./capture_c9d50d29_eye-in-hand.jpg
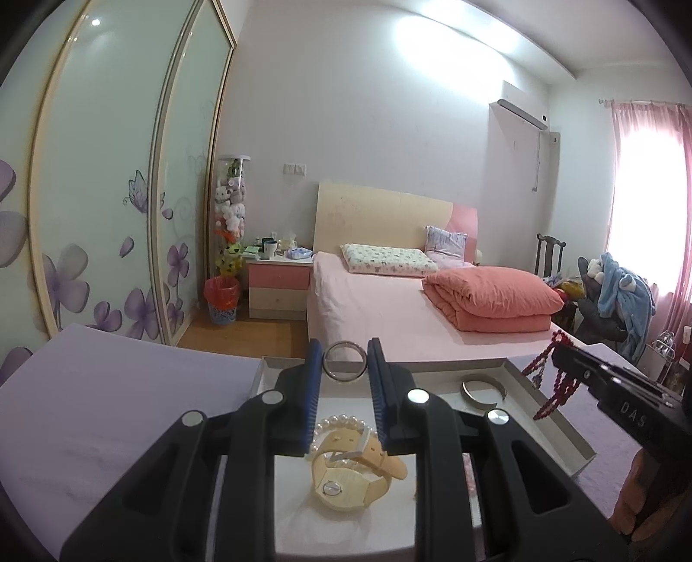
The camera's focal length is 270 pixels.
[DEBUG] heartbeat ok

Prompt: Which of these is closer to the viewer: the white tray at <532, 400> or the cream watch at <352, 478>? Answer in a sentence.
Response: Comparing how far the white tray at <532, 400> and the cream watch at <352, 478> are from the camera, the nearer is the cream watch.

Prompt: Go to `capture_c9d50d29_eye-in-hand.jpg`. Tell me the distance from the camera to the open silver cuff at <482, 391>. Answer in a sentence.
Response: From the lens, the open silver cuff at <482, 391> is about 1.0 feet away.

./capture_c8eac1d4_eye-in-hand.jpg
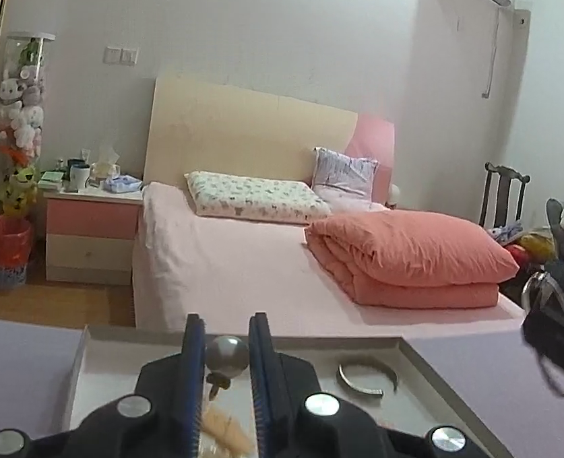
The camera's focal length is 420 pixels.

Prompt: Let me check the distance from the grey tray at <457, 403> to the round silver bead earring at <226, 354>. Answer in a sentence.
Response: The distance from the grey tray at <457, 403> to the round silver bead earring at <226, 354> is 1.0 feet.

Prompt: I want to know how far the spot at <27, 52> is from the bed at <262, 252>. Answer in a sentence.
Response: From the spot at <27, 52> to the bed at <262, 252> it is 4.7 feet.

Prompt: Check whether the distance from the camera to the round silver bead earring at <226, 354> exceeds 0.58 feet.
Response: No

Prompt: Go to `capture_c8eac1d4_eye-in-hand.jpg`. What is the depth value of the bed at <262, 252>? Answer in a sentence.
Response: The bed at <262, 252> appears at a camera distance of 5.0 feet.

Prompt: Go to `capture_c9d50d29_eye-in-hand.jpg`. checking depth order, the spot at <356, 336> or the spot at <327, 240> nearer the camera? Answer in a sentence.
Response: Looking at the spot at <356, 336> and the spot at <327, 240>, the camera sits closer to the spot at <356, 336>.

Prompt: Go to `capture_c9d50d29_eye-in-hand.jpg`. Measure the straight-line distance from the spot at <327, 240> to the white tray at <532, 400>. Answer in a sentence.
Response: The distance separating the spot at <327, 240> and the white tray at <532, 400> is roughly 6.3 feet.

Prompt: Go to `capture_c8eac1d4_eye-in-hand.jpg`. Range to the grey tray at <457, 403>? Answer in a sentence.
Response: Looking through the camera, the grey tray at <457, 403> is about 1.1 feet away.

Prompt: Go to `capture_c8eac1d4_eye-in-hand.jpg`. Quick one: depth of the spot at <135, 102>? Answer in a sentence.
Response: The spot at <135, 102> is at a depth of 6.4 feet.

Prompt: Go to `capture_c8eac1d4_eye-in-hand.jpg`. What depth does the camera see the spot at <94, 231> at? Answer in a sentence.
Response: The range from the camera to the spot at <94, 231> is 5.7 feet.

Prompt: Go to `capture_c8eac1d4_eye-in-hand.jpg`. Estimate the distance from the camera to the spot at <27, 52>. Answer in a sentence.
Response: The photo places the spot at <27, 52> at a depth of 5.0 feet.

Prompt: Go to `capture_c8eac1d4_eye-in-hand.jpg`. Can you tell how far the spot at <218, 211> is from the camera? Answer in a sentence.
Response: The spot at <218, 211> lies at roughly 5.8 feet from the camera.

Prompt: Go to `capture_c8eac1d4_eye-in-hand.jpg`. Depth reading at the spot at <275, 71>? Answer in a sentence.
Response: Measured from the camera, the spot at <275, 71> is 7.1 feet away.

